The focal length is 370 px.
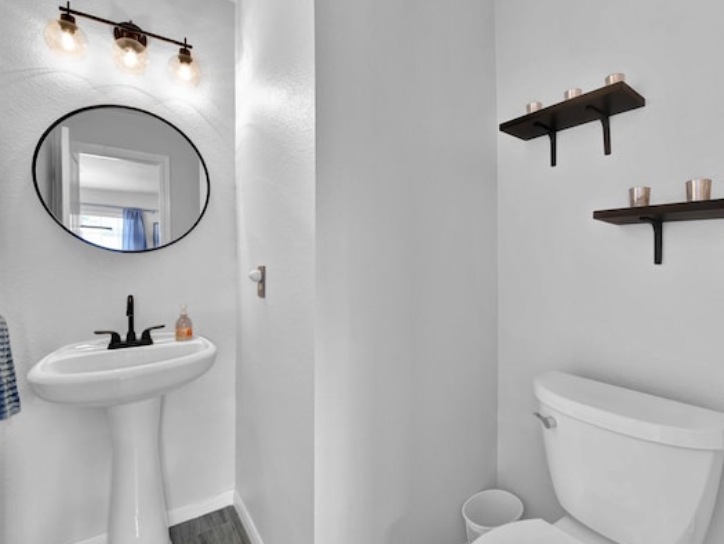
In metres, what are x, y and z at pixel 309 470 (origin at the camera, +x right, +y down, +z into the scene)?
(-0.15, 0.56, 1.06)

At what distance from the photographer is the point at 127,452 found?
54.0 inches

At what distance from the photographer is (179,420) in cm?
166

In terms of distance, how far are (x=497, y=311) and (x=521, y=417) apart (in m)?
0.41

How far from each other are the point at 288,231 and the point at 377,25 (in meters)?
0.69

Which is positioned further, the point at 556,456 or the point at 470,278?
the point at 470,278

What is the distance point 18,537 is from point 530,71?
253 cm

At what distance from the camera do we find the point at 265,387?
4.62 feet

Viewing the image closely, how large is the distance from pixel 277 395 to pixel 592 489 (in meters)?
0.97

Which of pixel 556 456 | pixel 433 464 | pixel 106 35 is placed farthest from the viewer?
pixel 106 35

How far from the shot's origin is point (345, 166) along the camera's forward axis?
1059 mm

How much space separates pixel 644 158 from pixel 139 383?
1.66 metres

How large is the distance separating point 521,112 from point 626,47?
36 centimetres

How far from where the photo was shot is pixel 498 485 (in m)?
1.48

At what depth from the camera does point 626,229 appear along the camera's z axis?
1.10 m

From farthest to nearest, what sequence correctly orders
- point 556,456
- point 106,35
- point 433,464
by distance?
1. point 106,35
2. point 433,464
3. point 556,456

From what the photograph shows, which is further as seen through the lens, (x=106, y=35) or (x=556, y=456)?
(x=106, y=35)

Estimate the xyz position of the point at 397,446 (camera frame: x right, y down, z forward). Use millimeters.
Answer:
(116, 549, 1167)

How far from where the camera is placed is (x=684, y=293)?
99 cm

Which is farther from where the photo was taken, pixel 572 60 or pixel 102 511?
pixel 102 511

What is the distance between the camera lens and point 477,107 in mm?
1394

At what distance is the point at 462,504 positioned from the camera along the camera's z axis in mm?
1362

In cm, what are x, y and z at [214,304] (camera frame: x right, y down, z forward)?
(-68, 15, 174)
